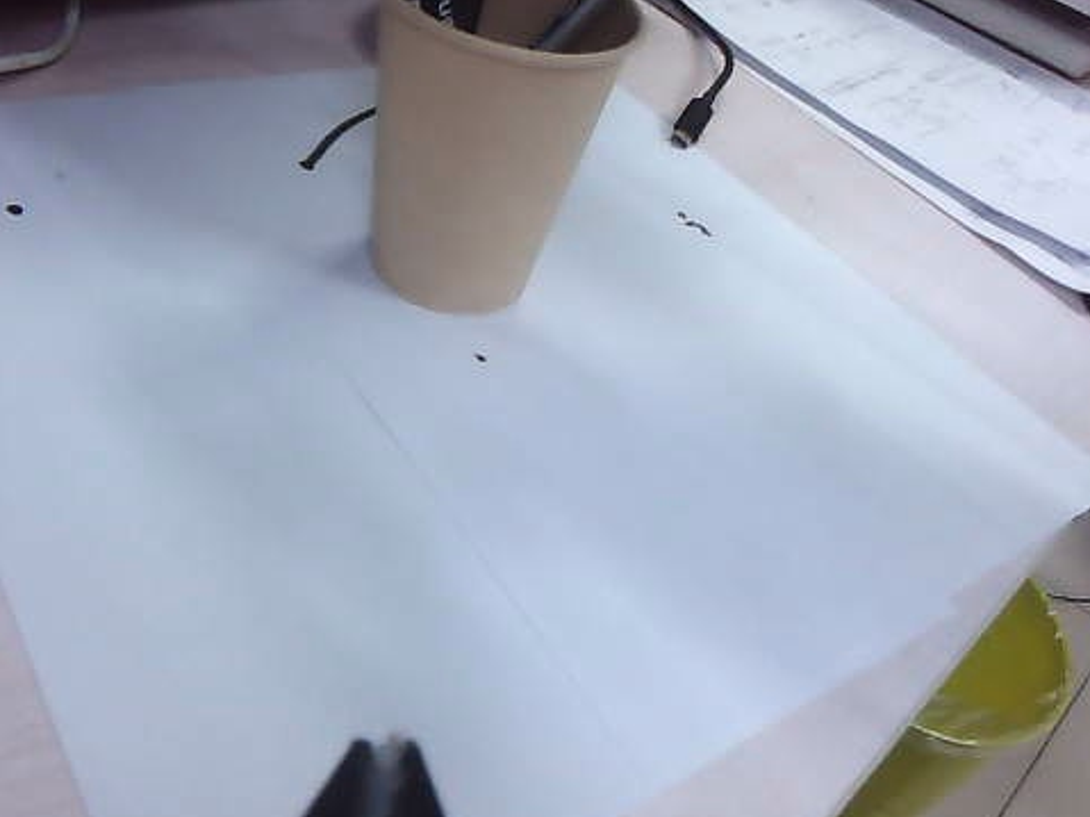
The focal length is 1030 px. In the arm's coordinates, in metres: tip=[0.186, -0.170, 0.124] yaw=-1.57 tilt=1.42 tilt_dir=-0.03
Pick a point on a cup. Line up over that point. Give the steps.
Cup: pixel (476, 133)
Going straight down, the gripper lands: below the image
Error right in the image: about 0.010 m
Error up in the image: about 0.199 m
Image right, in the arm's axes = (cos(yaw), sin(yaw)) = (cos(-1.57), sin(-1.57)) = (0.001, -1.000)
Image up, in the arm's axes = (-sin(yaw), cos(yaw)) = (1.000, 0.001)
Move = error right * image right + error up * image up = 0.010 * (0.001, -1.000) + 0.199 * (1.000, 0.001) = (0.199, -0.010) m
New position = tip + move = (0.186, -0.170) + (0.199, -0.010) = (0.385, -0.180) m
Distance to move = sqrt(0.199^2 + (-0.010)^2) = 0.199 m
Lined up to begin with (within 0.02 m)? 0.199 >= 0.02, so no
